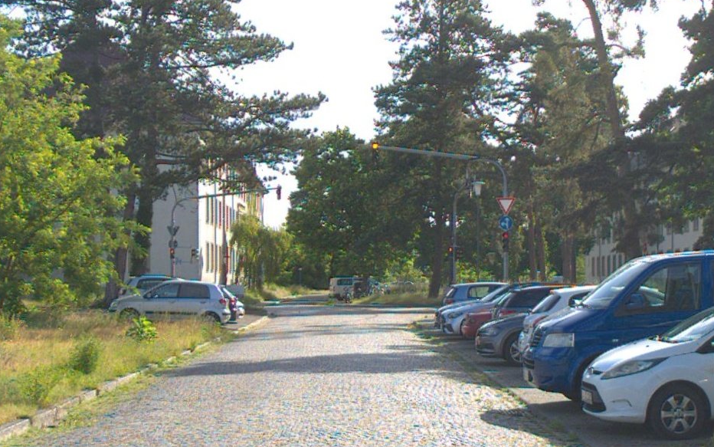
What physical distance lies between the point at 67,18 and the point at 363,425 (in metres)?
49.7

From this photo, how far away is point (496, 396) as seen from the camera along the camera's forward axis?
59.2 feet

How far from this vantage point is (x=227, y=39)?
59683 millimetres

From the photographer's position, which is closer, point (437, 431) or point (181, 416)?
point (437, 431)

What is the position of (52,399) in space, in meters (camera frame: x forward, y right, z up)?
(15.34, -3.78, -2.07)

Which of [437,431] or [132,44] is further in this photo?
[132,44]

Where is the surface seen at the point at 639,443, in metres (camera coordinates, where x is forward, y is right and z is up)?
(12.52, 2.89, -2.14)

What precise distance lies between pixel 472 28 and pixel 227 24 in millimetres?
24816

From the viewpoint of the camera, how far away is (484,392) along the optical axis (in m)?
18.3

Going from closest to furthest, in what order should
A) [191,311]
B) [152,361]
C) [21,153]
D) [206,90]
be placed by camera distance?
1. [152,361]
2. [21,153]
3. [191,311]
4. [206,90]

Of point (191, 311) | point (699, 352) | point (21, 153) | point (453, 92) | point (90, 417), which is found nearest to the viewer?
point (699, 352)

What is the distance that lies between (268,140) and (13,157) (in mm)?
22901

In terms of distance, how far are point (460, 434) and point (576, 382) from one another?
3.09m

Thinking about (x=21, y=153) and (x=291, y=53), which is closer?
(x=21, y=153)

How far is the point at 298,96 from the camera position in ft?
200

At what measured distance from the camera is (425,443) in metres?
12.1

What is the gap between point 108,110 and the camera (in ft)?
182

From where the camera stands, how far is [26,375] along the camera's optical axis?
1653 cm

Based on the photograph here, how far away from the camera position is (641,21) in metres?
41.1

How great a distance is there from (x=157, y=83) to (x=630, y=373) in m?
45.1

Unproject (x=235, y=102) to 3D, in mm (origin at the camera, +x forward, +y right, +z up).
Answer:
(62684, -6121, 5794)

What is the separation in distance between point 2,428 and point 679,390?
714 centimetres

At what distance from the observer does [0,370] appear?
54.8 ft
